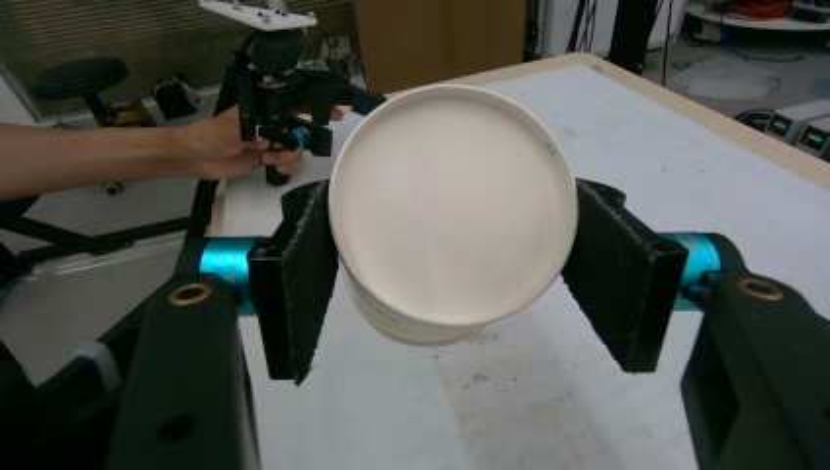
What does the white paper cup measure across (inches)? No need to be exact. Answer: 2 inches
